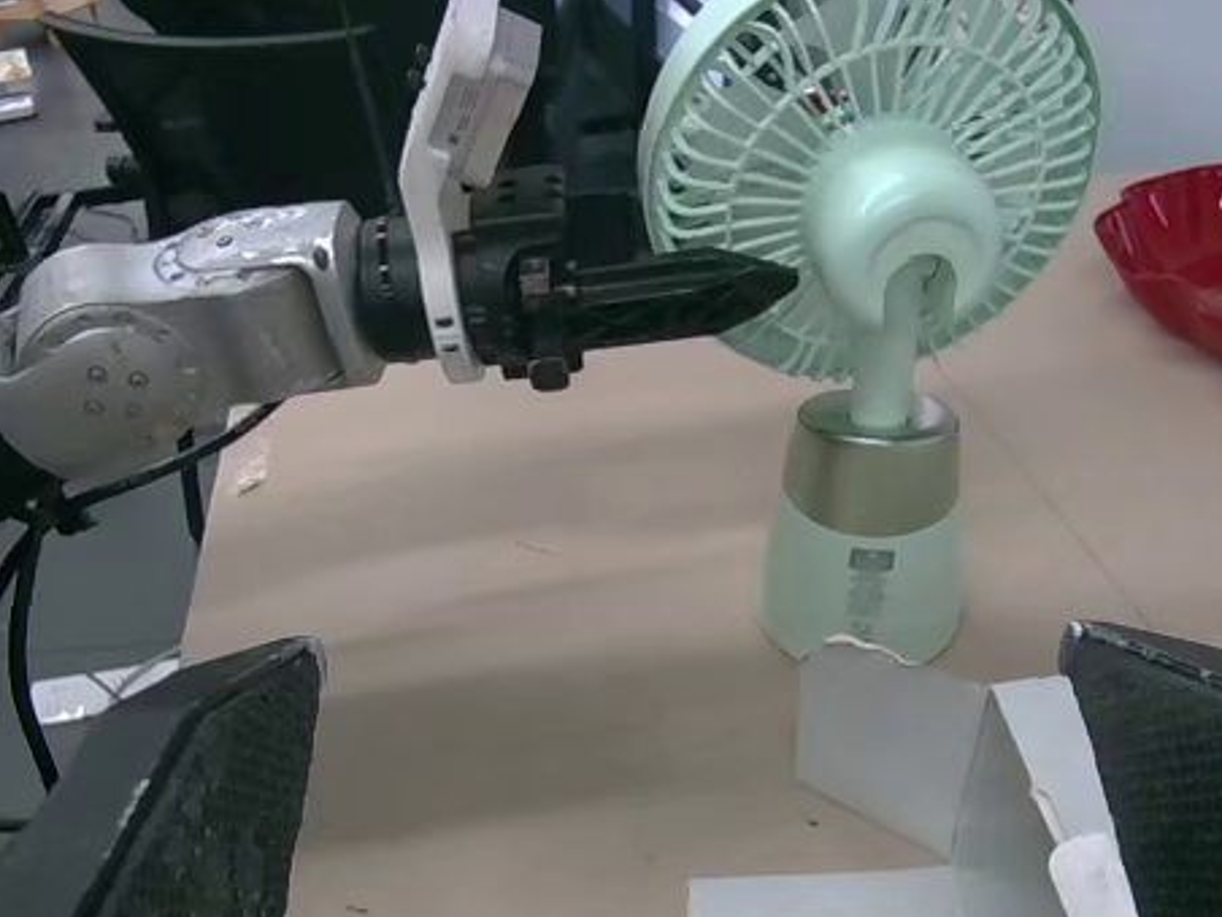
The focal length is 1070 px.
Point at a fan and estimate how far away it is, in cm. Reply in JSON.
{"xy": [871, 114], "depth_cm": 31.3}
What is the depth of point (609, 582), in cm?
45.3
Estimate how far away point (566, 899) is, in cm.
33.8
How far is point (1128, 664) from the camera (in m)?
0.09
